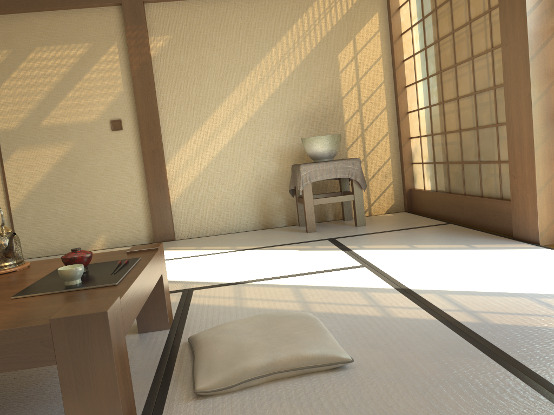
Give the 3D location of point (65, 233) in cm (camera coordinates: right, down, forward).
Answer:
(-200, 25, 455)

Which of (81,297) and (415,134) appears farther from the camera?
(415,134)

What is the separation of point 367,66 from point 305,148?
3.79 ft

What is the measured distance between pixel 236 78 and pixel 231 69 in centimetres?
10

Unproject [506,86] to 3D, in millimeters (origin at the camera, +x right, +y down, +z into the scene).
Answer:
(1397, -735, 2918)

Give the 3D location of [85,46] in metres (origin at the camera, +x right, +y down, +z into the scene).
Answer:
(-1.77, -1.49, 4.42)

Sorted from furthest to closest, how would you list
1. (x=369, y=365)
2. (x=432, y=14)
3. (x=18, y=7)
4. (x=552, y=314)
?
(x=18, y=7) > (x=432, y=14) > (x=552, y=314) > (x=369, y=365)

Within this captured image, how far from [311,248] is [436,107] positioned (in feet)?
5.68

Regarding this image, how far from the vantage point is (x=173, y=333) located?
1950mm

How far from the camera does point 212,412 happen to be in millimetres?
1288

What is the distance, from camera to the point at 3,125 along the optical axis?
4.40 m

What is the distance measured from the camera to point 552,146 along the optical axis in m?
2.74

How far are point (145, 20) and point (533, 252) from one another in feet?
12.1

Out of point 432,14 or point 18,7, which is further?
point 18,7

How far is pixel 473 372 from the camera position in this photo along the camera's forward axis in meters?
1.35

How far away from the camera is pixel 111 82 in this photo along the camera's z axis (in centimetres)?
447

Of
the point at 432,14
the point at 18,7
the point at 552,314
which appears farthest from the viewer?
the point at 18,7

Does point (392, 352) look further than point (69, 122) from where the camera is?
No

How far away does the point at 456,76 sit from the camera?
3.69m

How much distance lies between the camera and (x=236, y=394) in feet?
4.52

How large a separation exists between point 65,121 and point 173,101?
3.34ft

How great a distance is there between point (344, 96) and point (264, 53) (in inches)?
34.7

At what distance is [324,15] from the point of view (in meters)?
4.62
